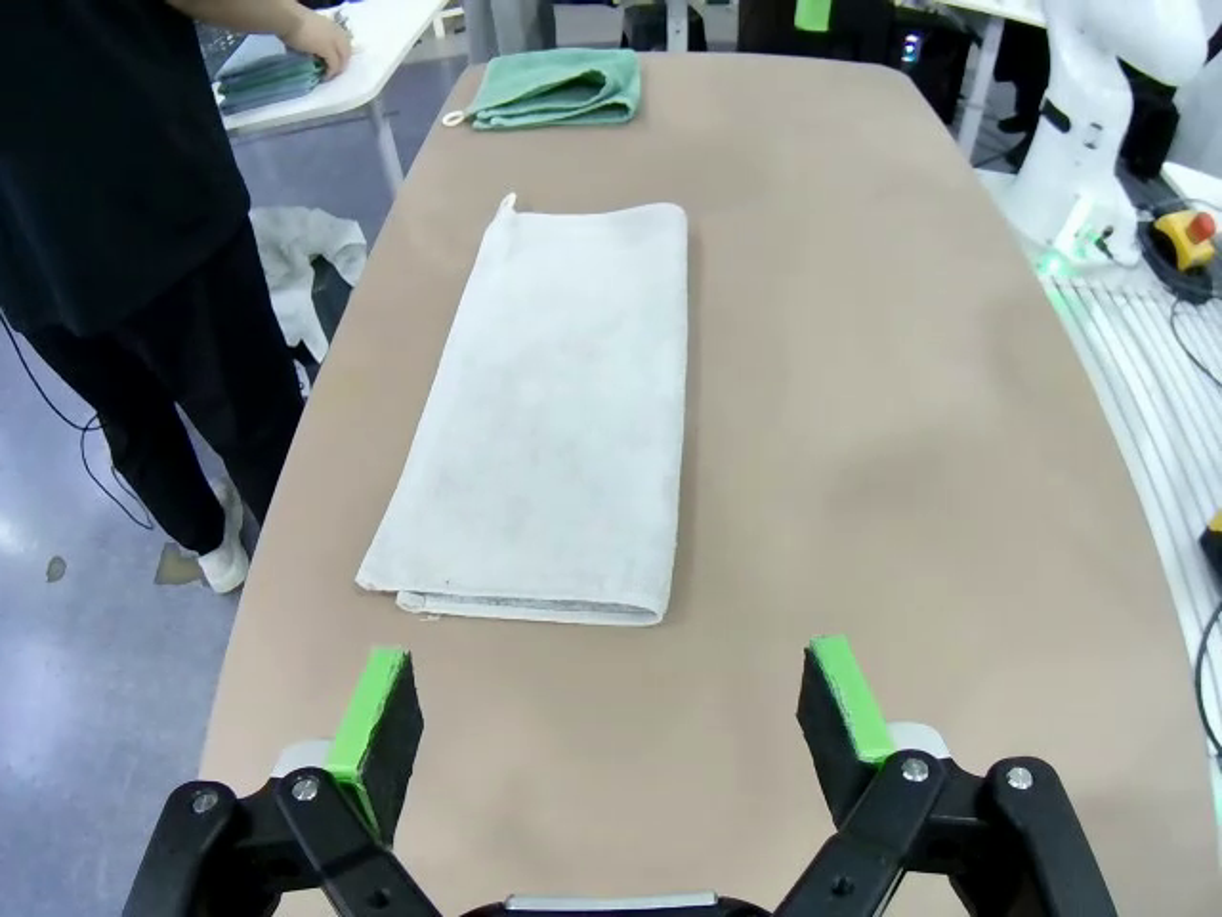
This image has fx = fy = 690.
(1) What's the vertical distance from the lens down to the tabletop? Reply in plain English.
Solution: The camera is at 34.7cm.
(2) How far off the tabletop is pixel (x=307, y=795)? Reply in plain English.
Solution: Its height is 24.9cm.
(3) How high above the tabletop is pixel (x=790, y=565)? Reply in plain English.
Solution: Its height is 0.0cm.
